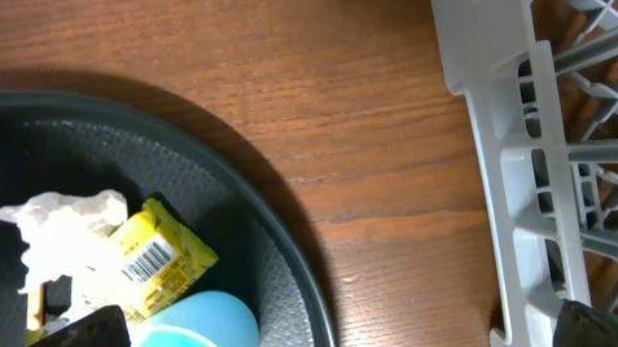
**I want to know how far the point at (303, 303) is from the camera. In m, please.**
0.267

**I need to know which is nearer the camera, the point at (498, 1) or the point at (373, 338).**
point at (498, 1)

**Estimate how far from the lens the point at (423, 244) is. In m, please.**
0.265

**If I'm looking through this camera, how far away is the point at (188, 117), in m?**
0.272

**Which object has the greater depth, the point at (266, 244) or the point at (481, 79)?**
point at (266, 244)

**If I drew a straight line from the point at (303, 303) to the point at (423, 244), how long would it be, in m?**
0.085

